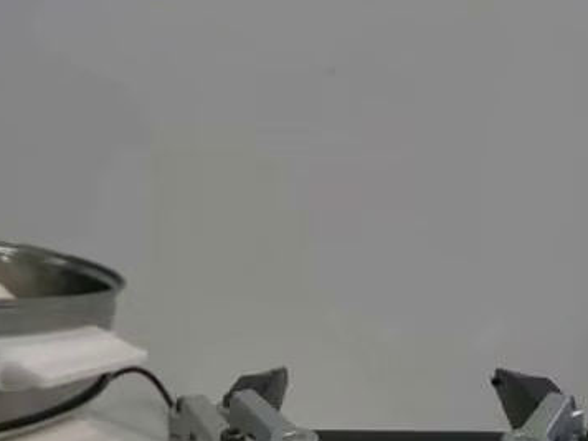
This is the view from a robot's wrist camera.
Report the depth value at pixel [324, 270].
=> Its depth is about 23.6 in.
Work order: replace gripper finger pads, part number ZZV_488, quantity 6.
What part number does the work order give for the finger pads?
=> The part number given is ZZV_488.
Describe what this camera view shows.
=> Most of the view is a plain grey, wall-like surface. At the left is part of a round metal container with a white object in front of it and a dark cable running below. Two gripper fingers with dark tips poke up from the bottom edge, set well apart.
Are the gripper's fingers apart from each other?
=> Yes, there is a wide gap between them.
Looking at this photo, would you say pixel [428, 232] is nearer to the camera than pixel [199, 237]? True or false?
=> True
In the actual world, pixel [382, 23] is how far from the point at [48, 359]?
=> About 18.3 in, straight-line.
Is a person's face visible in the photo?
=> No, there is no face in view.
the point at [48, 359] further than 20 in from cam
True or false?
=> False
